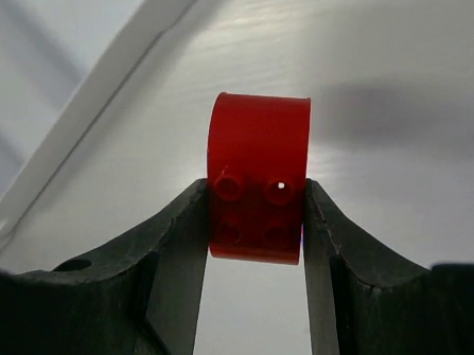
How long is the red lego at (257, 156) from one end to the other?
approximately 2.2 in

Not the length, the width: how wide is the red lego at (257, 156)?
approximately 1.3 in

